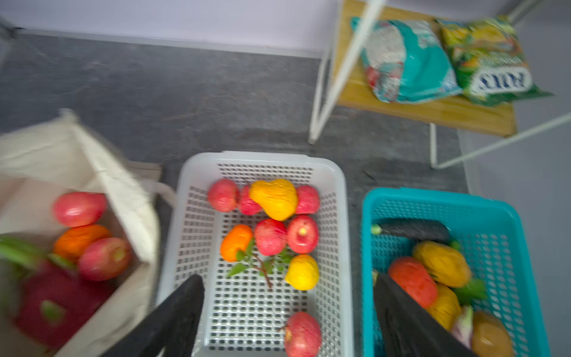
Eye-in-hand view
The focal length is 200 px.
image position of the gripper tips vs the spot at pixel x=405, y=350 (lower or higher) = higher
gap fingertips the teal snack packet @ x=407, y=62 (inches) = 12.8
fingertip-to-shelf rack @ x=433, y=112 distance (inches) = 13.2
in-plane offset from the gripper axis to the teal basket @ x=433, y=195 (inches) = 9.5 to the right and 3.7 down
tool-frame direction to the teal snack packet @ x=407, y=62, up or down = up
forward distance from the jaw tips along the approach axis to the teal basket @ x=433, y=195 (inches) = 8.4
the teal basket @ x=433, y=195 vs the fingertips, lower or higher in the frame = higher
